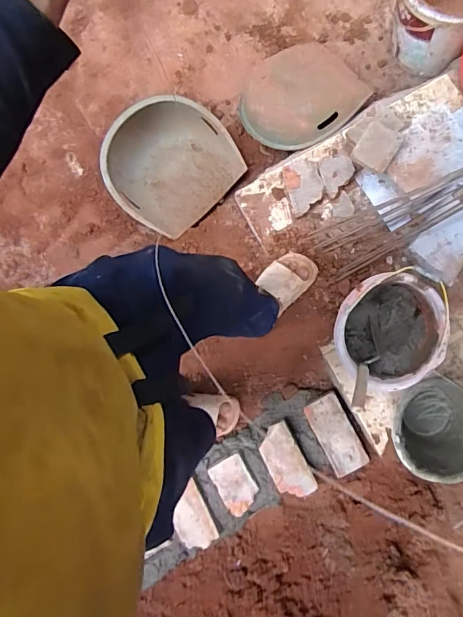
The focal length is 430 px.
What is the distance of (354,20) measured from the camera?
4.744 feet

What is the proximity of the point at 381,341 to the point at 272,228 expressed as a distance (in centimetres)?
46.9

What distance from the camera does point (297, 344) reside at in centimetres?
133.5

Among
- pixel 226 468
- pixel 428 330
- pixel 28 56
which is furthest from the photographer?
pixel 226 468

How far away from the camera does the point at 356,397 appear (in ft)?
3.384

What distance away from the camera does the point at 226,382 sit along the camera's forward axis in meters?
1.386

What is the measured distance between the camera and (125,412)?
474 millimetres

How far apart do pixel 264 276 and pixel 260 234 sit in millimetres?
168

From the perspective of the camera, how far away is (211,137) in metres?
1.477

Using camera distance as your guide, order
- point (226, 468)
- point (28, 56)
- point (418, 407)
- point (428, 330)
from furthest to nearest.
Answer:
point (226, 468) > point (418, 407) > point (428, 330) > point (28, 56)

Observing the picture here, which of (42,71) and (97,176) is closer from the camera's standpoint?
(42,71)

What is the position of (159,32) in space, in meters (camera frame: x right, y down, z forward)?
(-0.266, -1.044, 1.572)

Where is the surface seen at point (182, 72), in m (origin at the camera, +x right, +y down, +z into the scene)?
(-0.174, -0.878, 1.552)

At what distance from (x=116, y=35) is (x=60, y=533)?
1784 mm

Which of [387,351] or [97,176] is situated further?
[97,176]

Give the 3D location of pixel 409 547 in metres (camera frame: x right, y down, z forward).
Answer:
(0.466, 0.602, 1.137)

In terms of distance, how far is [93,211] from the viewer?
162.0cm

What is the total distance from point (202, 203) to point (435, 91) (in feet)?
2.860

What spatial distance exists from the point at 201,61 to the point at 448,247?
111.4 cm

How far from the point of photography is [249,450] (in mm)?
1390

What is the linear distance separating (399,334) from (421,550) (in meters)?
0.535

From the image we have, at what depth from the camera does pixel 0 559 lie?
8.78 inches

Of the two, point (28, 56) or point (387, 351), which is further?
point (387, 351)
